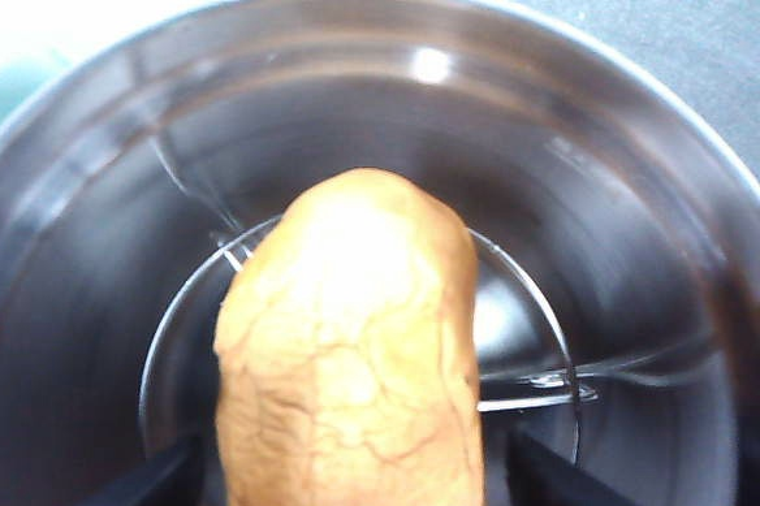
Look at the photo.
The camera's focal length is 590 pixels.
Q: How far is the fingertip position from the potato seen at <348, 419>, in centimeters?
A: 3.2
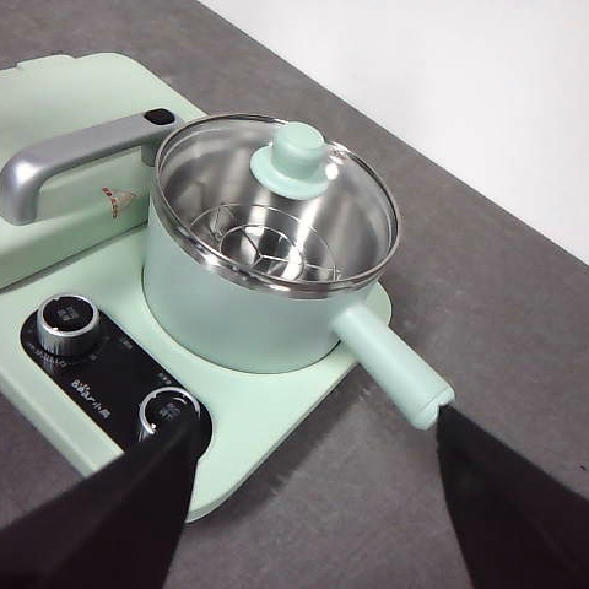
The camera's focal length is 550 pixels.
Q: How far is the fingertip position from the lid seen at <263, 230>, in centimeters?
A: 29.3
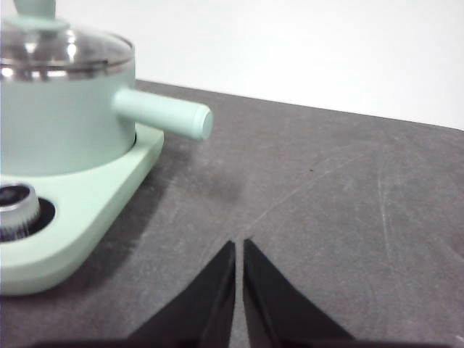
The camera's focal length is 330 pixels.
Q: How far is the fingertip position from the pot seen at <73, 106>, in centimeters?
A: 20.3
